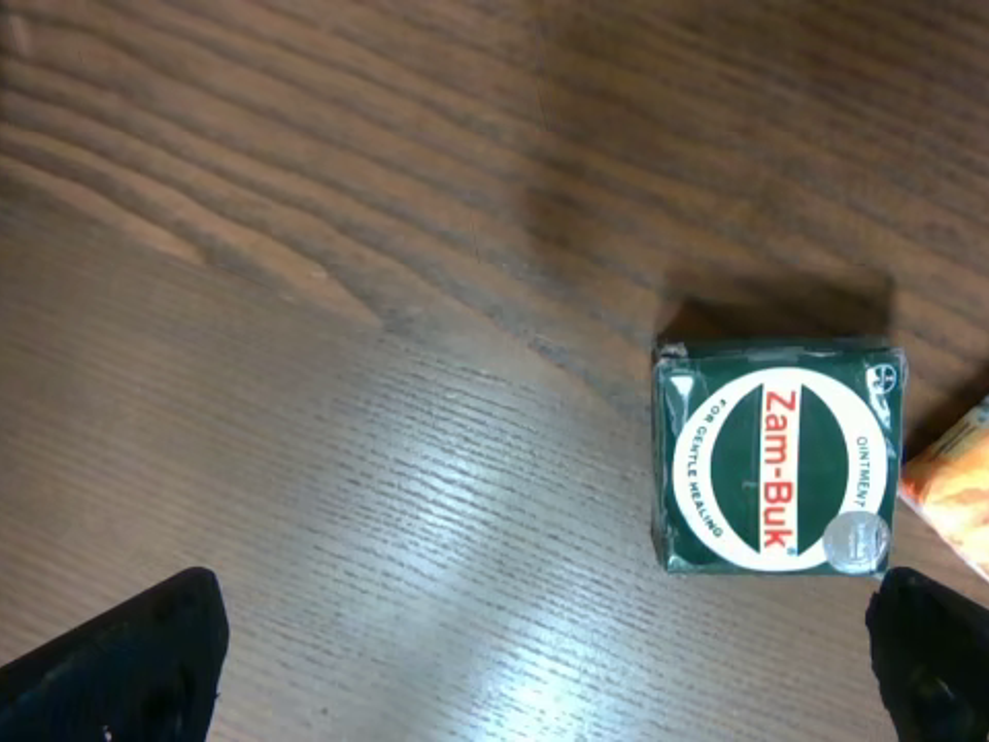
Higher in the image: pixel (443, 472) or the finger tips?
Pixel (443, 472).
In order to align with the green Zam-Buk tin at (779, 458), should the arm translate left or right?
Right.
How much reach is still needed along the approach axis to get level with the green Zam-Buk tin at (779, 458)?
About 7.6 cm.
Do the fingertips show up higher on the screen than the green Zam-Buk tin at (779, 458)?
No.
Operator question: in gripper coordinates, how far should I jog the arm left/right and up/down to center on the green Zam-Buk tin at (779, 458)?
6.3 cm right and 2.4 cm down.
